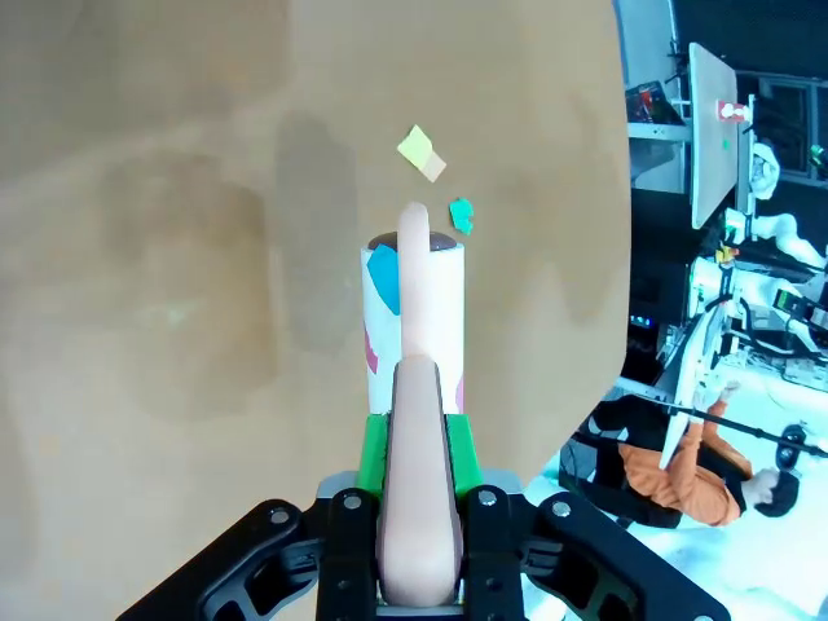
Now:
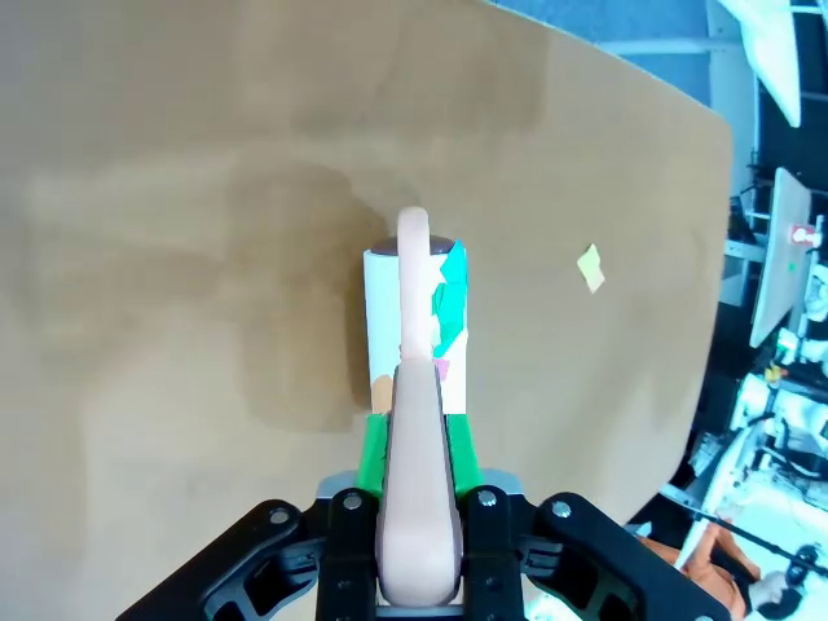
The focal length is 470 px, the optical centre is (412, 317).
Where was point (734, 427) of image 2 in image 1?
[691, 314]
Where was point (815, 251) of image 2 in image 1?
[752, 130]
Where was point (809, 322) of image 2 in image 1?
[756, 201]
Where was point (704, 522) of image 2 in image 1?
[681, 416]
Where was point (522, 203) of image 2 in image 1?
[293, 92]
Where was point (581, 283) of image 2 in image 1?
[414, 173]
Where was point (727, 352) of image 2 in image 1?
[673, 239]
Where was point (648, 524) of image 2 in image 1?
[625, 430]
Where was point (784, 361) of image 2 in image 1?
[735, 241]
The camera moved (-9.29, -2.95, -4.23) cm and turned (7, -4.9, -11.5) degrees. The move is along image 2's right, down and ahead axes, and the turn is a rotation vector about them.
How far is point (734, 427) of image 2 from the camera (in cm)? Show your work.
Same point in image 1: (691, 314)
Lens distortion: too large to triangulate
Estimated depth ≈ 138.1 cm
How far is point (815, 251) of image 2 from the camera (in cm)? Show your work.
Same point in image 1: (752, 130)
Lens distortion: too large to triangulate
Estimated depth ≈ 259.7 cm
